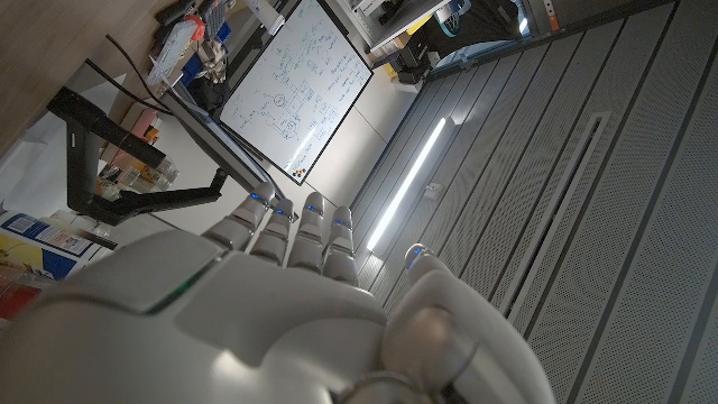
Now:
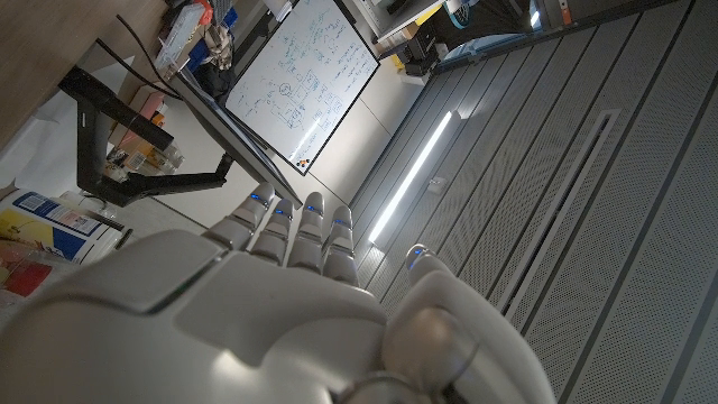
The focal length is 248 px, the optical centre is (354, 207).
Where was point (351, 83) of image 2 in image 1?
[345, 92]
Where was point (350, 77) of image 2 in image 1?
[344, 87]
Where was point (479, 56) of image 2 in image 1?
[471, 63]
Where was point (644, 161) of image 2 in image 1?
[637, 162]
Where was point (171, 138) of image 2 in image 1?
[162, 155]
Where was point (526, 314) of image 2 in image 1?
[528, 319]
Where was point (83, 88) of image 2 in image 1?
[72, 108]
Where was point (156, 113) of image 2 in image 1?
[150, 128]
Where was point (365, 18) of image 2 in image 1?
[357, 29]
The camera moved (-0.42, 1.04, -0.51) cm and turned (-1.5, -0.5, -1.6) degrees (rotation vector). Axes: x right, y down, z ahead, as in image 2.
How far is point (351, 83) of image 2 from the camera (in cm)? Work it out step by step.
Same point in image 1: (345, 92)
Lens distortion: small, but non-square pixels can throw off triangulation
Estimated depth ~ 207.1 cm
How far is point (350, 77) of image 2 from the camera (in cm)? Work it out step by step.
Same point in image 1: (344, 87)
Lens distortion: small, but non-square pixels can throw off triangulation
Estimated depth ~ 205.5 cm
